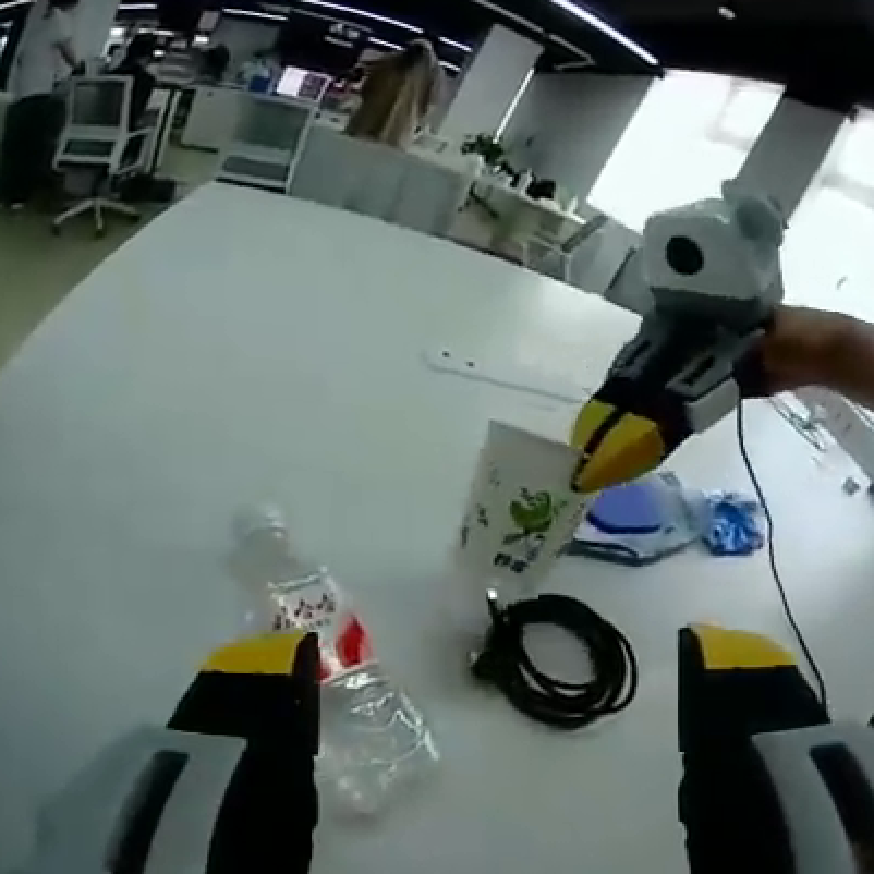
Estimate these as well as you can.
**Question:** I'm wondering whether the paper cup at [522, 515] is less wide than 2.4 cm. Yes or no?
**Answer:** No

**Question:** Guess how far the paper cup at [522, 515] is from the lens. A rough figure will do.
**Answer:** 23 cm

